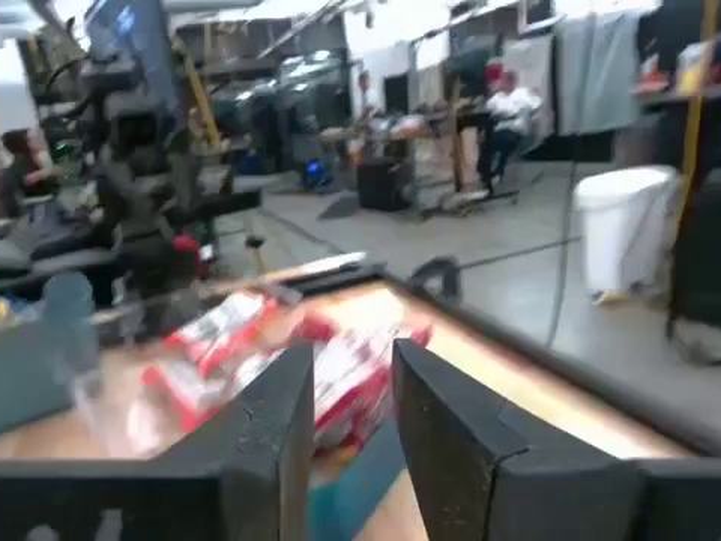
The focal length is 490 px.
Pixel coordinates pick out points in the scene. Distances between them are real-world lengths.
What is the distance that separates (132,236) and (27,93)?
486.4 cm

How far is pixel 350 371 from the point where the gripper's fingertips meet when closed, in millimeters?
255

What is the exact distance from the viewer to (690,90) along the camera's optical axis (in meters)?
2.363

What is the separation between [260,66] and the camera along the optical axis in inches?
204.08

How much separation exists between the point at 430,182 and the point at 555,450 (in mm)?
4724

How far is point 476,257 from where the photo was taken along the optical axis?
325.1 centimetres

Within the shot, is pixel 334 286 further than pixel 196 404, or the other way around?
pixel 334 286

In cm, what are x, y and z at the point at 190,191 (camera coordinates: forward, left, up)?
(47.1, 17.0, 7.9)

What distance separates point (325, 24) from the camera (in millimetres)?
5149

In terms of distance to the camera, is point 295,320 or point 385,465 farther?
point 295,320

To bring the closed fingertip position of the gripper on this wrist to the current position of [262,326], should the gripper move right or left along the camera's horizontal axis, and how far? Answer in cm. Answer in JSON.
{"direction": "left", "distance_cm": 10.3}

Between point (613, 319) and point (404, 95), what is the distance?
3576 millimetres

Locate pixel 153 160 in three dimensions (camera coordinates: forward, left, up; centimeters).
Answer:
(48.3, 21.4, 11.4)

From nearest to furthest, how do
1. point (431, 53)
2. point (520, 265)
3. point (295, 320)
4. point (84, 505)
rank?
point (84, 505) < point (295, 320) < point (520, 265) < point (431, 53)

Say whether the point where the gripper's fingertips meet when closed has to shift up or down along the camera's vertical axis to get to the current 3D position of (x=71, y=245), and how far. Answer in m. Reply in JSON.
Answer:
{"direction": "up", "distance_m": 0.074}

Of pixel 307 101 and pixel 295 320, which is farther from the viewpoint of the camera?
pixel 307 101

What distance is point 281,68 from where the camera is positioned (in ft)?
17.113

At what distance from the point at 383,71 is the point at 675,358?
13.681 ft

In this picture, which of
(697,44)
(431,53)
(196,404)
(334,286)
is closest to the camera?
(196,404)

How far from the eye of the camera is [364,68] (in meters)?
5.208

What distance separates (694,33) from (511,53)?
2642 millimetres

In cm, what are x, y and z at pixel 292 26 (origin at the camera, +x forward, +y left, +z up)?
(512.9, 73.7, 260.2)

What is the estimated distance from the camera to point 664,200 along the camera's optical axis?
2.441 metres

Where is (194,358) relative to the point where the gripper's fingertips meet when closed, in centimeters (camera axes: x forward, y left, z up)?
(37.0, 16.8, -7.0)

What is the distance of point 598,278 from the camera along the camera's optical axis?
2.582m

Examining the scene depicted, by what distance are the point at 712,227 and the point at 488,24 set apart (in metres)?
3.689

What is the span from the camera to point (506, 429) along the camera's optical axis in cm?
6.7
